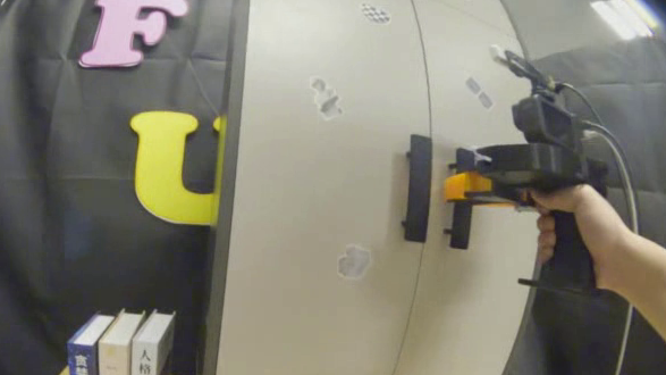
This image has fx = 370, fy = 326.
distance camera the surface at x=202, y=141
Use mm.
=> 841 millimetres
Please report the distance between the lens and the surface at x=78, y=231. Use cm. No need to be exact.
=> 70 centimetres
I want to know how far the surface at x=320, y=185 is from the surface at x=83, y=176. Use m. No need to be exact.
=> 0.64 metres
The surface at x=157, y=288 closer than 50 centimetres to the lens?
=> no
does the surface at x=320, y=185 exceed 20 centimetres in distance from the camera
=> yes
